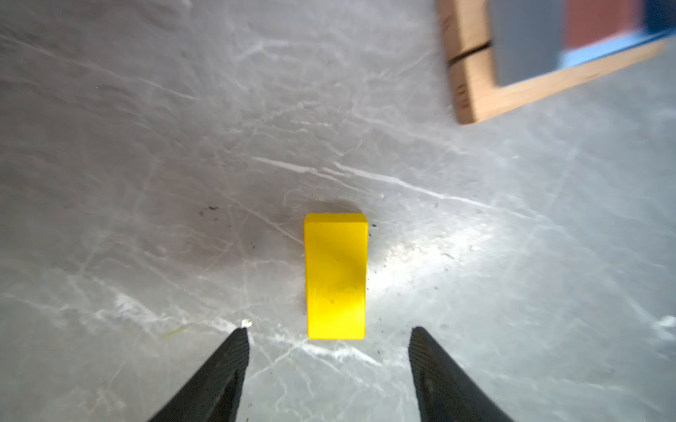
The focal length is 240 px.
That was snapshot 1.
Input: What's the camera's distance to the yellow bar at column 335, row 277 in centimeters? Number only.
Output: 11.6
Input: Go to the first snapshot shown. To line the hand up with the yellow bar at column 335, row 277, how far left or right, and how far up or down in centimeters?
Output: right: 0.4, up: 0.7
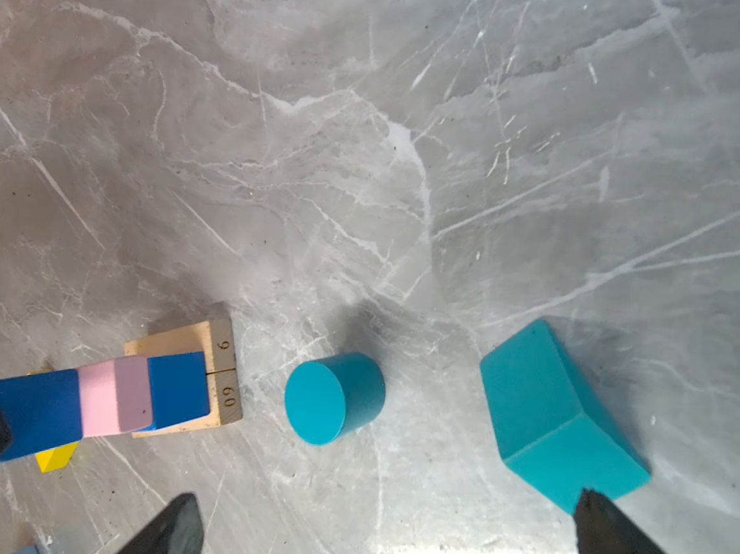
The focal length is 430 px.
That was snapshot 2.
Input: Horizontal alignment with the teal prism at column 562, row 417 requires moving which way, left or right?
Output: right
